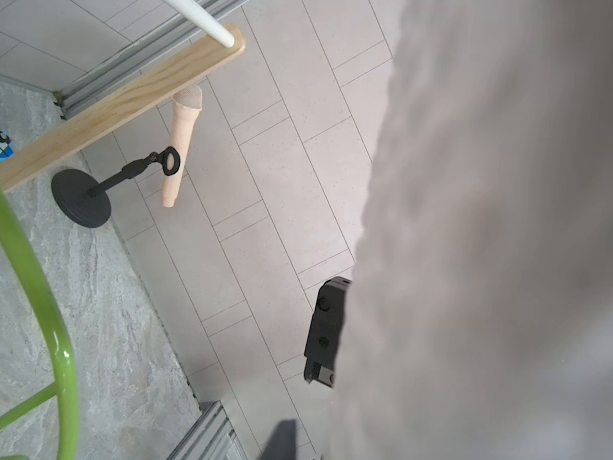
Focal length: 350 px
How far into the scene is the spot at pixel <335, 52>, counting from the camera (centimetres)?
Looks like 71.6 cm.

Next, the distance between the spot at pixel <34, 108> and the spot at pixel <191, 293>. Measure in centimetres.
That's roughly 44.3 cm.

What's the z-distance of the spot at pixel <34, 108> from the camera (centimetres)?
Looks like 70.3 cm.

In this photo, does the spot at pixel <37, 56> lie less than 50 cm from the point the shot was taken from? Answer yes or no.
no

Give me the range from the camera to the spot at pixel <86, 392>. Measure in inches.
22.3 in or so.

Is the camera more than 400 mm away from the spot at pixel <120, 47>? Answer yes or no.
yes

